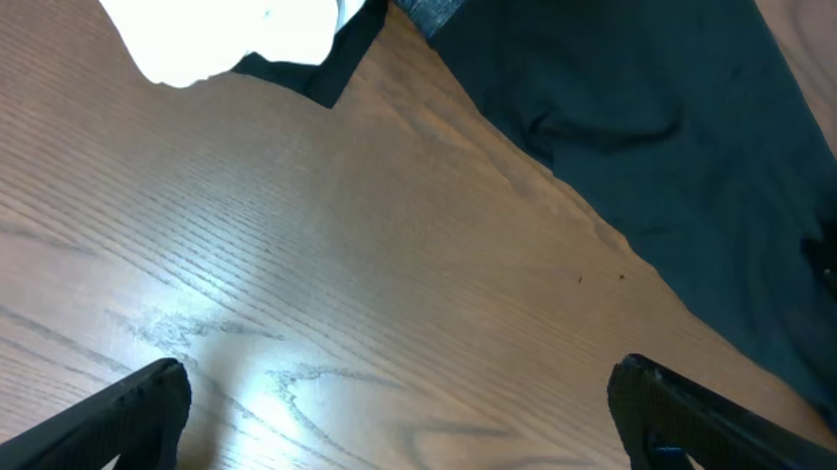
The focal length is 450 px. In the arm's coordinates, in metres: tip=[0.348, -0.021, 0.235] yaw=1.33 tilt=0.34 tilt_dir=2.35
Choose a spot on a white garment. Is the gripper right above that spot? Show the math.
White garment: at (196, 18)
Going straight down, the gripper lands at: (339, 211)
Gap right in the image ~ -0.081 m
Gap up in the image ~ 0.118 m
Image right, in the arm's axes = (cos(yaw), sin(yaw)) = (cos(1.33), sin(1.33)) = (0.238, 0.971)
Image up, in the arm's axes = (-sin(yaw), cos(yaw)) = (-0.971, 0.238)
Move = gap right * image right + gap up * image up = -0.081 * (0.238, 0.971) + 0.118 * (-0.971, 0.238) = (-0.134, -0.051) m
Target = tip + move = (0.348, -0.021) + (-0.134, -0.051) = (0.214, -0.072) m
Distance to move = sqrt((-0.134)**2 + (-0.051)**2) = 0.143 m
Lined up (within 0.02 m)? 0.143 >= 0.02, so no
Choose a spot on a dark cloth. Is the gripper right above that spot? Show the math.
Dark cloth: at (617, 65)
Going straight down, the gripper lands at: (339, 211)
Gap right in the image ~ 0.209 m
Gap up in the image ~ 0.110 m
Image right, in the arm's axes = (cos(yaw), sin(yaw)) = (cos(1.33), sin(1.33)) = (0.238, 0.971)
Image up, in the arm's axes = (-sin(yaw), cos(yaw)) = (-0.971, 0.238)
Move = gap right * image right + gap up * image up = 0.209 * (0.238, 0.971) + 0.110 * (-0.971, 0.238) = (-0.057, 0.229) m
Target = tip + move = (0.348, -0.021) + (-0.057, 0.229) = (0.291, 0.208) m
Distance to move = sqrt((-0.057)**2 + 0.229**2) = 0.236 m
Lined up (within 0.02 m)? 0.236 >= 0.02, so no
